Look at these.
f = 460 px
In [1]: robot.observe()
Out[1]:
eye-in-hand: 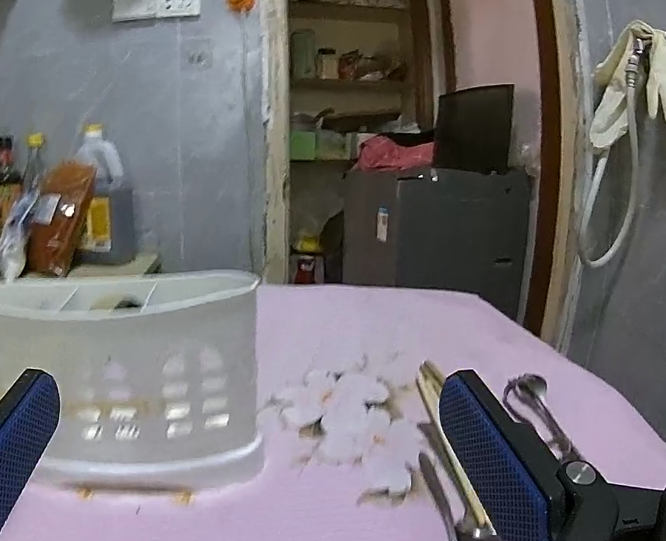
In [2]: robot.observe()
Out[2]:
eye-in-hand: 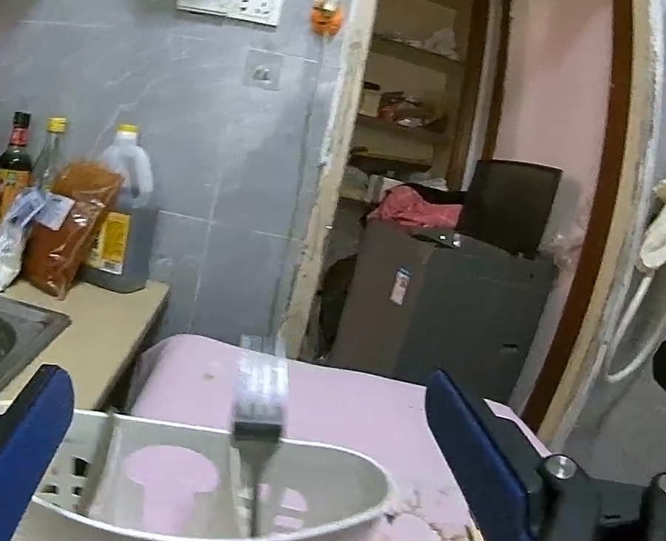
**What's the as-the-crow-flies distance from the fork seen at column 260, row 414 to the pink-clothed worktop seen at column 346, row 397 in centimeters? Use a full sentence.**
The distance separating the fork seen at column 260, row 414 and the pink-clothed worktop seen at column 346, row 397 is roughly 32.2 cm.

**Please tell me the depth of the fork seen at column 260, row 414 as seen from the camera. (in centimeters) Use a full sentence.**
The fork seen at column 260, row 414 has a depth from the camera of 20.8 cm.

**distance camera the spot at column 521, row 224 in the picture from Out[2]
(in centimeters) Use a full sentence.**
The spot at column 521, row 224 in the picture from Out[2] lies at roughly 140.4 cm from the camera.

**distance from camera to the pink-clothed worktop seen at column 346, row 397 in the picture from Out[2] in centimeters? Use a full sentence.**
The range from the camera to the pink-clothed worktop seen at column 346, row 397 in the picture from Out[2] is 51.6 cm.

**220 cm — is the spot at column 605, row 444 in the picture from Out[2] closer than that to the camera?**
Yep

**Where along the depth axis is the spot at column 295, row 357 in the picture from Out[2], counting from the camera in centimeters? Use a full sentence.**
The spot at column 295, row 357 in the picture from Out[2] is at a depth of 83.6 cm.

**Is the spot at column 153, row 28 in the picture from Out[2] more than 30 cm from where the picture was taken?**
Yep

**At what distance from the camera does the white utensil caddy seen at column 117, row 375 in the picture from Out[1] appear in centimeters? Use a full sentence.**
The range from the camera to the white utensil caddy seen at column 117, row 375 in the picture from Out[1] is 22.7 cm.

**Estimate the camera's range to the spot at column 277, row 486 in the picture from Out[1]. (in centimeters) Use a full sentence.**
Along the camera's viewing axis, the spot at column 277, row 486 in the picture from Out[1] is 27.0 cm out.

